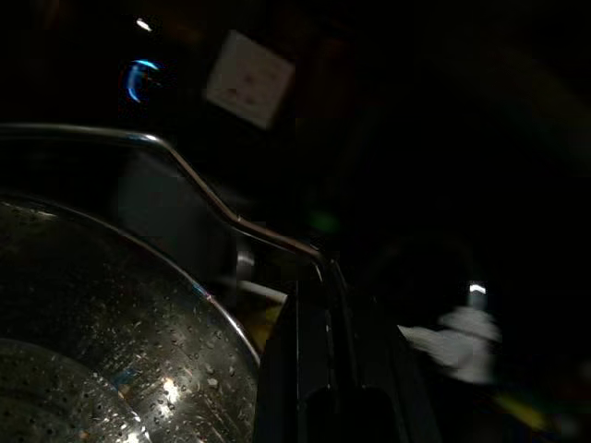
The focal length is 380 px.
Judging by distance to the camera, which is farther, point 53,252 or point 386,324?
point 53,252

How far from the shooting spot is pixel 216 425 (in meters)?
0.156

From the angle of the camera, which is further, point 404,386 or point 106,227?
point 106,227

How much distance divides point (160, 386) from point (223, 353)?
2.9 centimetres

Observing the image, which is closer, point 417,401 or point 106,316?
point 417,401

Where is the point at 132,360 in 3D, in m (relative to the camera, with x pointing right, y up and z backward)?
(-0.071, -0.065, -0.164)

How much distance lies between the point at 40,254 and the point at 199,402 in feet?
0.295

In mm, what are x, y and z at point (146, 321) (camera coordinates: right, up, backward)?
(-66, -49, -168)

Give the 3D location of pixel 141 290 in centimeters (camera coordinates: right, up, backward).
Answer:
(-6.9, -3.5, -16.8)

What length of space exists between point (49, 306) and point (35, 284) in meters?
0.011

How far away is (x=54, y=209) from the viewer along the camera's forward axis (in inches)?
6.20

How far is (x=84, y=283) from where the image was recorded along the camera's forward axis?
16.1 centimetres

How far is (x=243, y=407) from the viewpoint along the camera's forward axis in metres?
0.153

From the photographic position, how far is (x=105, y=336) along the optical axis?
16.3 cm

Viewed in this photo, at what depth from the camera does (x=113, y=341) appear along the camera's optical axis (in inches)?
6.44

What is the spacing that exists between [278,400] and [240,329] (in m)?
0.111

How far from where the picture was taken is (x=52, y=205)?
0.159m

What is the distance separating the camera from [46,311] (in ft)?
0.510

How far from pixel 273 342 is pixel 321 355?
0.013 metres

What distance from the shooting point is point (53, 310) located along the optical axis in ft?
0.513

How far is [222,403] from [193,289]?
0.051m
